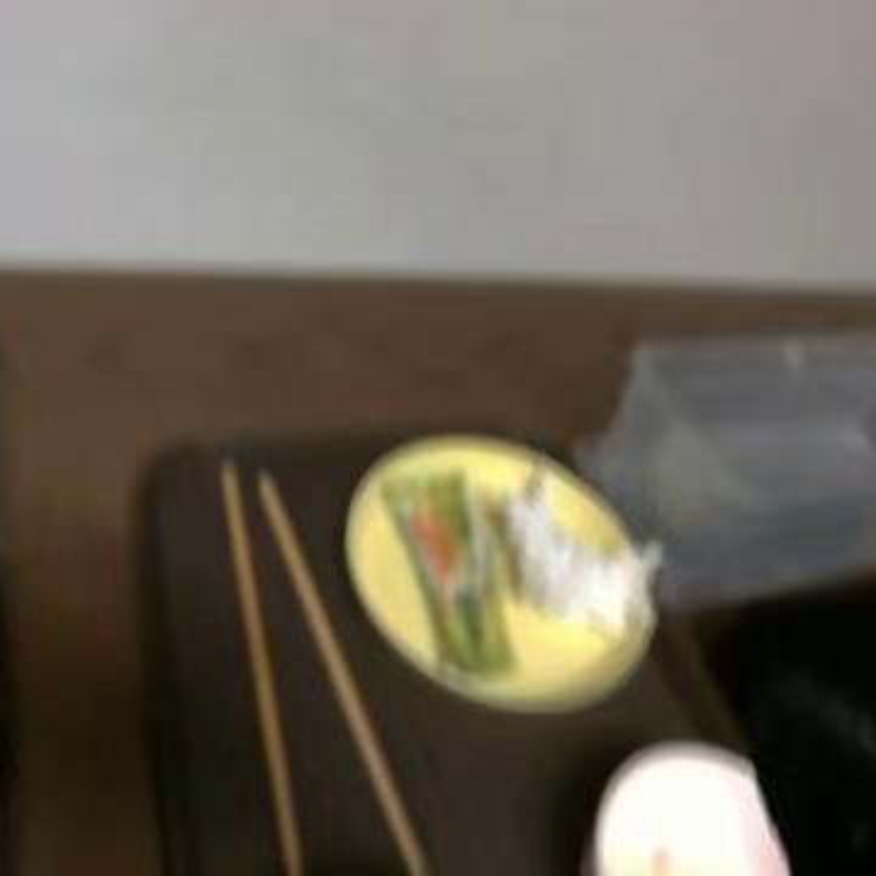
From the look of it, the round yellow plate at 573,665 is 44.4 cm from the camera.
The Euclidean distance from the gripper fingertips to the thin wooden chopstick at 351,704 is 32.3 cm.
